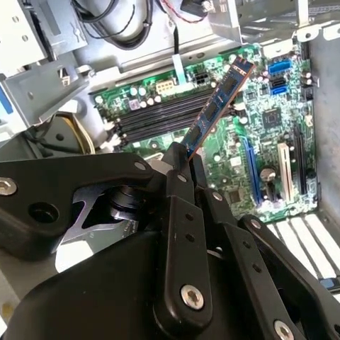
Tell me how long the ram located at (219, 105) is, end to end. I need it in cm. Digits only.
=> 5.3
